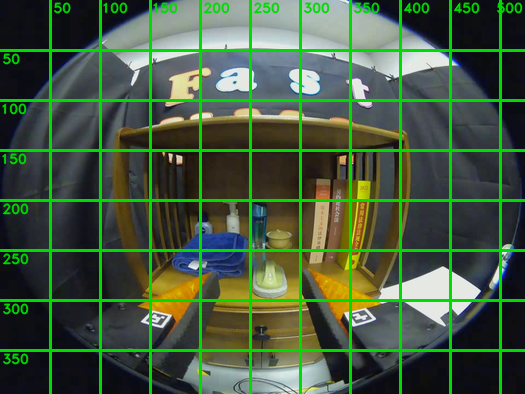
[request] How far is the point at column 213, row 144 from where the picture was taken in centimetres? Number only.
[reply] 42.1
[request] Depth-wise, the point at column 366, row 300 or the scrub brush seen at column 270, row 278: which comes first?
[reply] point at column 366, row 300
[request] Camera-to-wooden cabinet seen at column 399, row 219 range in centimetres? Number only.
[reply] 28.5
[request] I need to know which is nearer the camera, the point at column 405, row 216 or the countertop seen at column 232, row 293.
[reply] point at column 405, row 216
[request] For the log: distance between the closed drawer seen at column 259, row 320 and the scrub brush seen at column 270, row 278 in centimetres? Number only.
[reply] 11.3
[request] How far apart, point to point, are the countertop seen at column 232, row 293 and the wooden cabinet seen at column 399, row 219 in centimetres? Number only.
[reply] 40.1
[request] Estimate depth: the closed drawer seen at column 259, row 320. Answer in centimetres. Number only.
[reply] 28.3
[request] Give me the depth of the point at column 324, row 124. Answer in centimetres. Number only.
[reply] 26.6
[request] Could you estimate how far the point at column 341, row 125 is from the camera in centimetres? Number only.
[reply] 26.7
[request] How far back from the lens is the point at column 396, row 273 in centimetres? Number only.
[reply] 101.7
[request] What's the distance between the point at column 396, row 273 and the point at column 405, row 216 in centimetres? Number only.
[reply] 128.8
